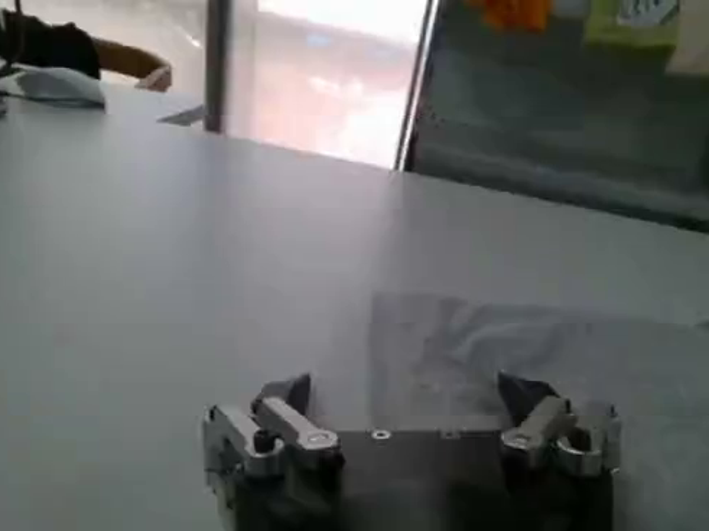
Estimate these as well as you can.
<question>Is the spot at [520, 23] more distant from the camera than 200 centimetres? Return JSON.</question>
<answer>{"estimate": false}</answer>
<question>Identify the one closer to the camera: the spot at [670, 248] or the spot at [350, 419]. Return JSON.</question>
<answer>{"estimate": "spot at [350, 419]"}</answer>
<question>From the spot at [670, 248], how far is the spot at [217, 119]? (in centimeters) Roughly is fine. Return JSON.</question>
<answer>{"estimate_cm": 159}</answer>
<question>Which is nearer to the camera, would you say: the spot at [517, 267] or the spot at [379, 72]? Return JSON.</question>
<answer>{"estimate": "spot at [517, 267]"}</answer>
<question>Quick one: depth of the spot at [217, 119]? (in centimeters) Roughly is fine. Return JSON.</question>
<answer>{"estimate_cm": 176}</answer>
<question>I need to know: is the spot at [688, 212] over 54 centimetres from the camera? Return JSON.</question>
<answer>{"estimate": true}</answer>
